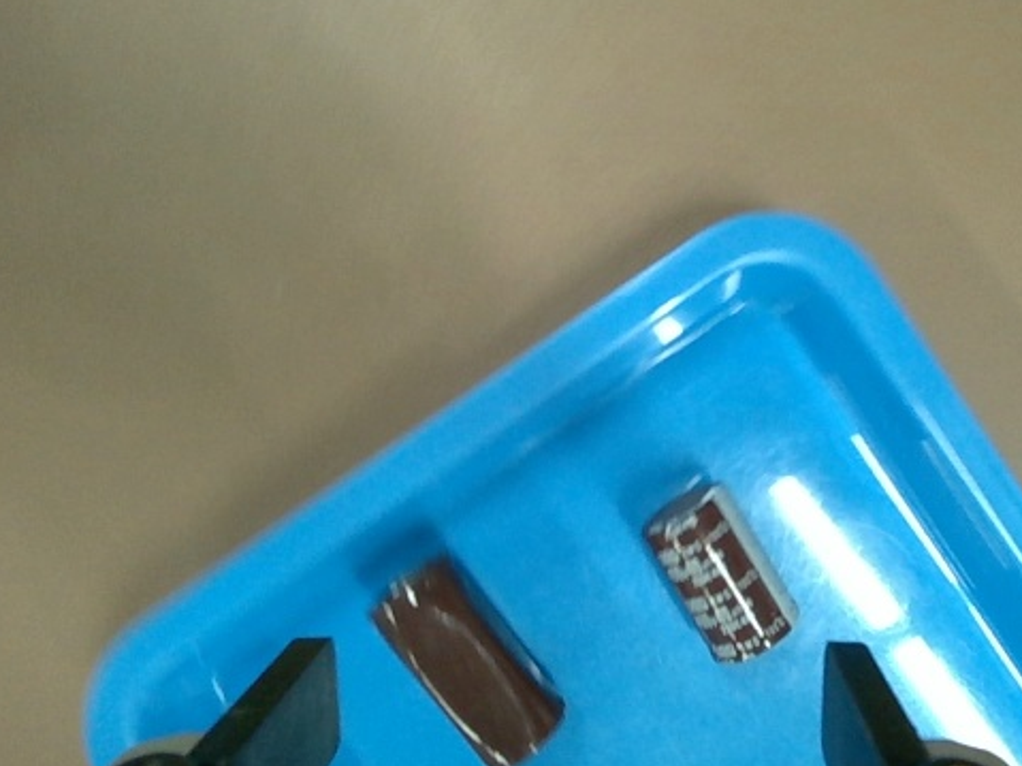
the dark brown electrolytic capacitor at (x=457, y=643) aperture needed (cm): 2.7
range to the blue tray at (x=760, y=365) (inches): 10.4
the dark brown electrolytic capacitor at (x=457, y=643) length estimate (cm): 6.1
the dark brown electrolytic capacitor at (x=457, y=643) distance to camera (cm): 23.4
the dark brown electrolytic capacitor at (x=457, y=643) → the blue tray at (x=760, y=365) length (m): 0.124
